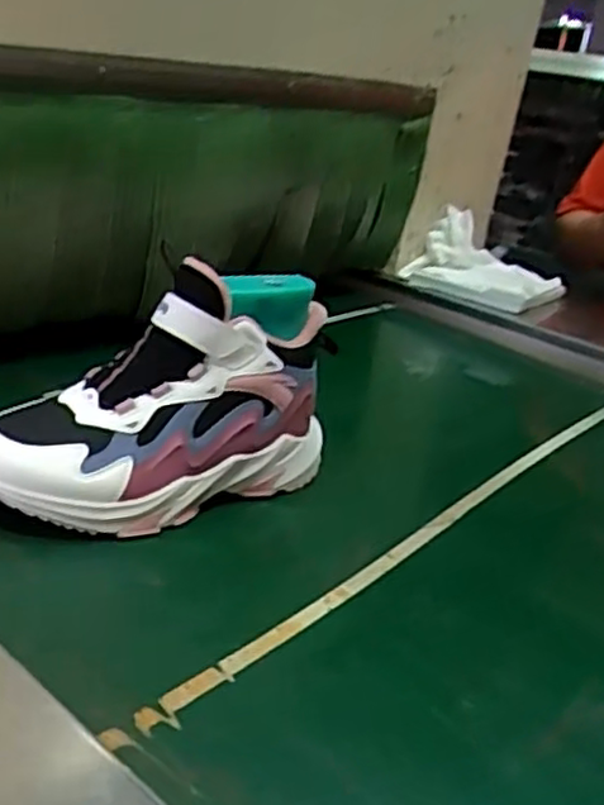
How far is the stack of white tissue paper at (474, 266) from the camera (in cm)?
111.9
